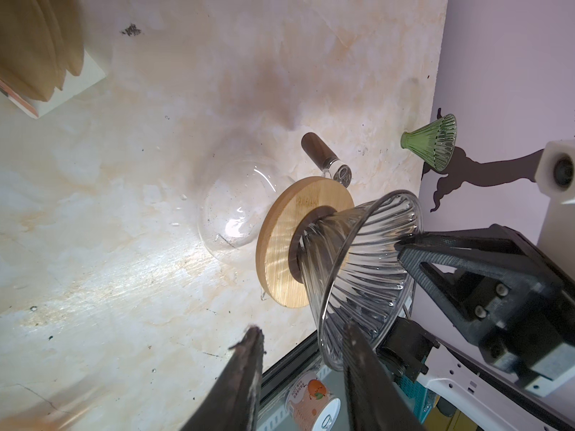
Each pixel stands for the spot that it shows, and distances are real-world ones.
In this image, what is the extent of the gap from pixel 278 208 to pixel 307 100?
0.193 m

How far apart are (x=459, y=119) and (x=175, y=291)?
2.180ft

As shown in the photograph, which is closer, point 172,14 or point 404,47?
point 172,14

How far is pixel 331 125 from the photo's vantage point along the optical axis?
33.7cm

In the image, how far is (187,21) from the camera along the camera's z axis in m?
0.200

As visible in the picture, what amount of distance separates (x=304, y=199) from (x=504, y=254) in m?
0.139

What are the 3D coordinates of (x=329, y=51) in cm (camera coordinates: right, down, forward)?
(5.4, -19.7, 29.9)

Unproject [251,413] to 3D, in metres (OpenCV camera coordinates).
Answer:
(-0.011, 0.057, 0.078)

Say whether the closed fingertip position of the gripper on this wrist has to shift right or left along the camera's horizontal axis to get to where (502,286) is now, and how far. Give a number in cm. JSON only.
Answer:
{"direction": "right", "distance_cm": 13.8}

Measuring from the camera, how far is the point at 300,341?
429 millimetres

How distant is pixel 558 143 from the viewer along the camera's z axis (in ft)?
0.463

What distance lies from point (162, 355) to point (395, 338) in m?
0.380

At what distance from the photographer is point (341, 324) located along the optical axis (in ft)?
0.561

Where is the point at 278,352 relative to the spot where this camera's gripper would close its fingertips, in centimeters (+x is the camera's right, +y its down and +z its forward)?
(-1.8, 15.8, 30.1)

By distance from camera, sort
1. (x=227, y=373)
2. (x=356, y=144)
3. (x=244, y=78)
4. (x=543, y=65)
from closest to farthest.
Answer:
(x=227, y=373), (x=244, y=78), (x=356, y=144), (x=543, y=65)

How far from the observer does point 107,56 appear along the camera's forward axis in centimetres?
17.7

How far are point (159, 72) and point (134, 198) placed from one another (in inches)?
3.91

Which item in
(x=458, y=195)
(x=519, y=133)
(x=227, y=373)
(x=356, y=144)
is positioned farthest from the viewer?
(x=458, y=195)

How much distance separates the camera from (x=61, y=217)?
0.615 ft

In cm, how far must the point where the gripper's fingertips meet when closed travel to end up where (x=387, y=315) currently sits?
12.6

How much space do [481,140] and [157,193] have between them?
2.150ft

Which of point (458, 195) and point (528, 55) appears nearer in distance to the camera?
point (528, 55)

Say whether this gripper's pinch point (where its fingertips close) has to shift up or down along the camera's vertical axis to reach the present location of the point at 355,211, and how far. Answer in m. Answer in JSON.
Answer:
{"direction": "up", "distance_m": 0.050}

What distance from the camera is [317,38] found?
28.4 cm

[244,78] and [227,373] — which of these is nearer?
[227,373]

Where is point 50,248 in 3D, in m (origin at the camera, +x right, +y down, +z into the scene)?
(-0.173, 0.022, 0.189)

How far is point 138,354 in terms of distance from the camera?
253 millimetres
